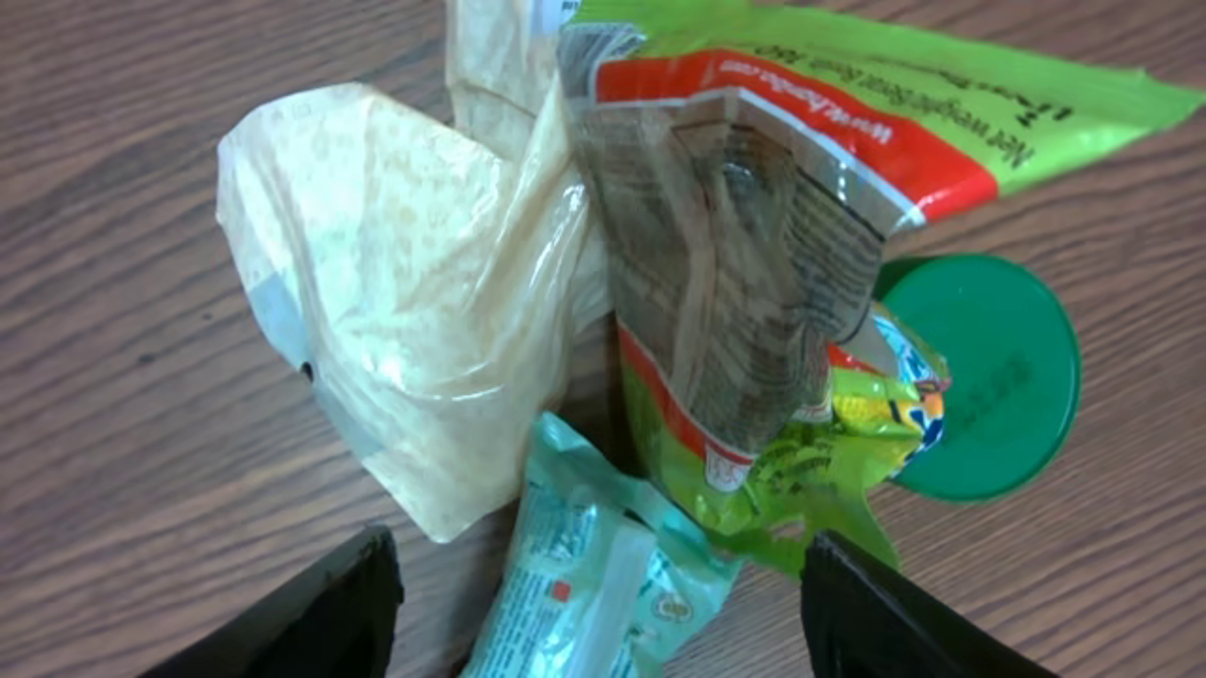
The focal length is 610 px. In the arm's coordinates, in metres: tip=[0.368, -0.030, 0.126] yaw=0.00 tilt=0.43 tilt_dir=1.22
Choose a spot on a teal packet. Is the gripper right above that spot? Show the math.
Teal packet: at (579, 543)
Going straight down, the gripper lands at: (556, 454)
Offset right in the image ≈ 0.005 m
Offset up in the image ≈ -0.022 m
Image right, in the arm's axes = (cos(yaw), sin(yaw)) = (cos(0.00), sin(0.00)) = (1.000, 0.000)
Image up, in the arm's axes = (-sin(yaw), cos(yaw)) = (0.000, 1.000)
Move = offset right × image right + offset up × image up = 0.005 × (1.000, 0.000) + (-0.022) × (0.000, 1.000) = (0.005, -0.022) m
New position = tip + move = (0.368, -0.030) + (0.005, -0.022) = (0.373, -0.052) m
Distance to move = √(0.005² + (-0.022)²) = 0.023 m
Lined up (within 0.02 m)? 0.023 ≥ 0.02, so no
